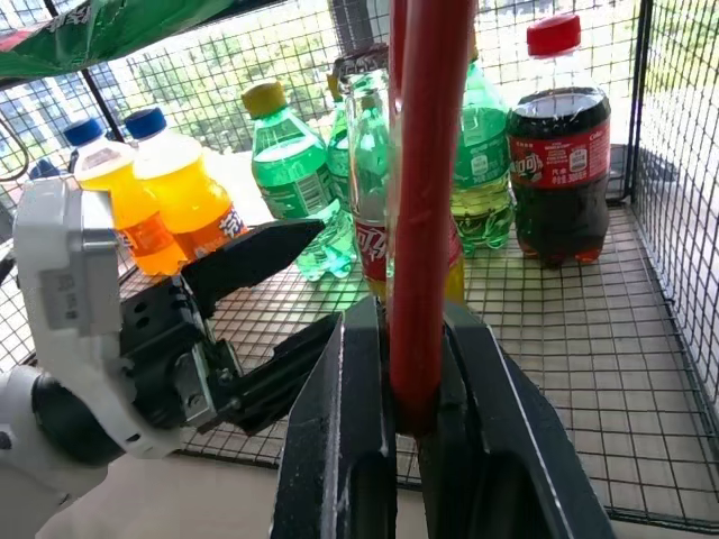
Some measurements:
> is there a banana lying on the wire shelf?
no, there's no banana on the shelf.
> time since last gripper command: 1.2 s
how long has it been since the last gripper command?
1.2 s
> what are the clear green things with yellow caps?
plastic soda bottles
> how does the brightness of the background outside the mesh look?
very bright and washed out
> What distance separates the dark cola bottle near (558, 167) from the camera in meters? Answer in a sentence.
The z-distance from the camera to the dark cola bottle near (558, 167) is 0.253 m.
> How far into the scene is the spot at pixel (399, 403), counting from the camera in meters? Answer in a sentence.
The range from the camera to the spot at pixel (399, 403) is 0.065 m.
